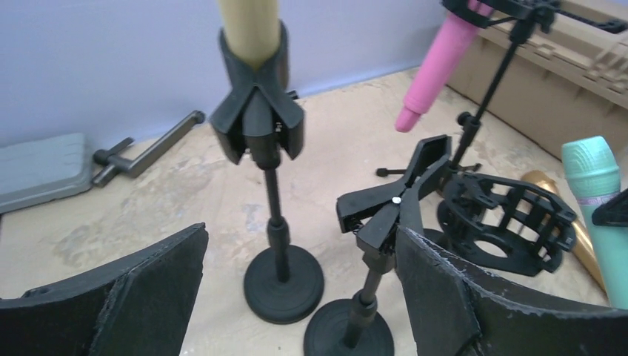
Quick one: the point at [438, 27] or the point at [67, 37], which is farther out from the camera?
Answer: point at [438, 27]
Distance of the point at [418, 183] from the lens? [centimetres] Digits only.
Answer: 17.1
For this image, determine the depth of the point at [586, 192]. [centimetres] Digits only.
Answer: 33.4
Is the point at [579, 192] further back in the scene than the point at [181, 38]? Yes or no?
Answer: No.
Tell me the distance between the point at [438, 27] and the point at [181, 38]. [centimetres] Digits only.
Answer: 63.6
Tell me the distance from the viewpoint to the point at [597, 50]. [centimetres] Digits only.
Answer: 49.6
